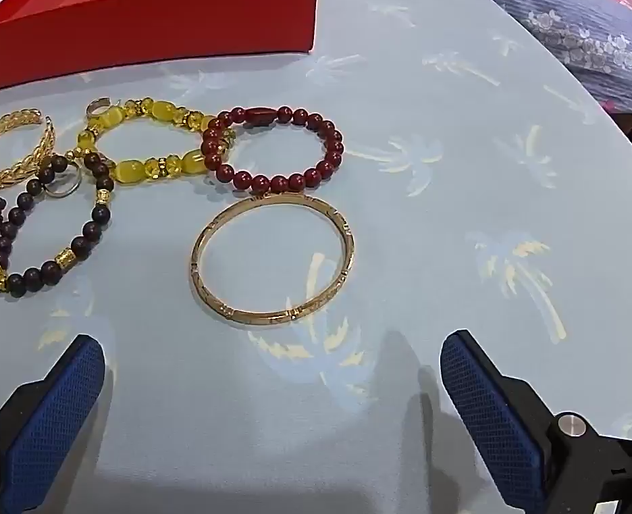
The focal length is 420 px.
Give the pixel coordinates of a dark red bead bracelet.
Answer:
(332, 155)

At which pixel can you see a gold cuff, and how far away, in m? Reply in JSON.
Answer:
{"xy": [30, 162], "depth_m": 0.168}

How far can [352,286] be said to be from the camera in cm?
15.0

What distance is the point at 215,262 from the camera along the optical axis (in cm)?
15.1

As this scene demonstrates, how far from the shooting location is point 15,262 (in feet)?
0.463

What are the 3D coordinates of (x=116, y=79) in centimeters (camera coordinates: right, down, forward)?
(-12.3, -10.9, 22.1)

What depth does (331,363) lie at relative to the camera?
0.132 metres

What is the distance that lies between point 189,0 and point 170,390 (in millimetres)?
209

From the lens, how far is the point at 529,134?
0.217 meters

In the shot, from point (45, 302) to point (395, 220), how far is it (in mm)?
142

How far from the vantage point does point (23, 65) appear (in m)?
0.210

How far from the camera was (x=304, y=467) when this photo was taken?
4.40 inches

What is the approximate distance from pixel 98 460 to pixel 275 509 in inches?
2.16

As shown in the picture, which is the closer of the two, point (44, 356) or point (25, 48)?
point (44, 356)

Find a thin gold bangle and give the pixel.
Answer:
(342, 269)

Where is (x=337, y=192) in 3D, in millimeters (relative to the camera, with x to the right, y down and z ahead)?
(9, -27, 177)

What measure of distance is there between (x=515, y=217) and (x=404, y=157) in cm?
6.0

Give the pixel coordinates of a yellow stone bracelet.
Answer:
(163, 165)

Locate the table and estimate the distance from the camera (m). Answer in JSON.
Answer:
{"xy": [508, 188], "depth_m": 0.187}

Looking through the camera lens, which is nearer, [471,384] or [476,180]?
[471,384]

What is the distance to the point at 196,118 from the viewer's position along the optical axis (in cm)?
19.4

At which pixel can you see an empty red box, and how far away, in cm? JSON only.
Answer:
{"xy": [150, 19], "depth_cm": 20.8}

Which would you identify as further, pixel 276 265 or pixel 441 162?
pixel 441 162
